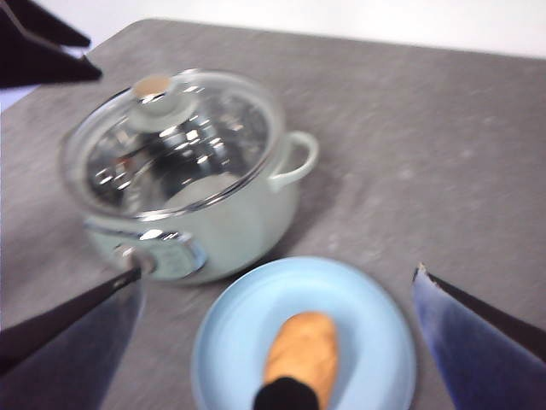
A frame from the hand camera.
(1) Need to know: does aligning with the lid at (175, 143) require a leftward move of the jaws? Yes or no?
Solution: Yes.
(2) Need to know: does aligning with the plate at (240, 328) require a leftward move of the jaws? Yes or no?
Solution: Yes.
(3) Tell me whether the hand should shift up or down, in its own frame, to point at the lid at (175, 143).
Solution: Down.
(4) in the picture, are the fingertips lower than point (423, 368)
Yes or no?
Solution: No.
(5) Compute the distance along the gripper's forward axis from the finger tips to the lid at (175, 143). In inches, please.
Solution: 14.9 inches.
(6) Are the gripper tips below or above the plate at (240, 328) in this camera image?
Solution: Above.
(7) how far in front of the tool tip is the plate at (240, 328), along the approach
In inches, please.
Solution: 8.2 inches.
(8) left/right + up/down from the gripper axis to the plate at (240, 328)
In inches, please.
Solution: 1.6 inches left, then 7.5 inches down.
